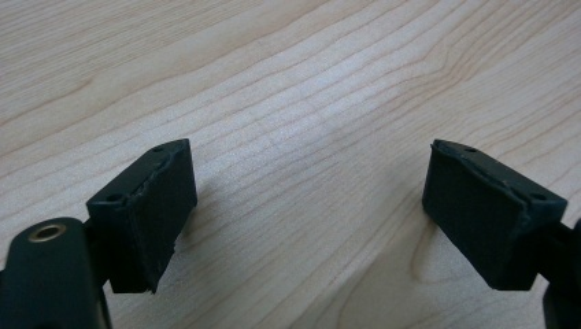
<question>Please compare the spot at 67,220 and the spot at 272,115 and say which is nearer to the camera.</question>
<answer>spot at 67,220</answer>
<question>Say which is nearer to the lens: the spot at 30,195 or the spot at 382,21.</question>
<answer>spot at 30,195</answer>
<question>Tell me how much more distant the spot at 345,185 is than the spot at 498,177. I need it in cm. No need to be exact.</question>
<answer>4</answer>
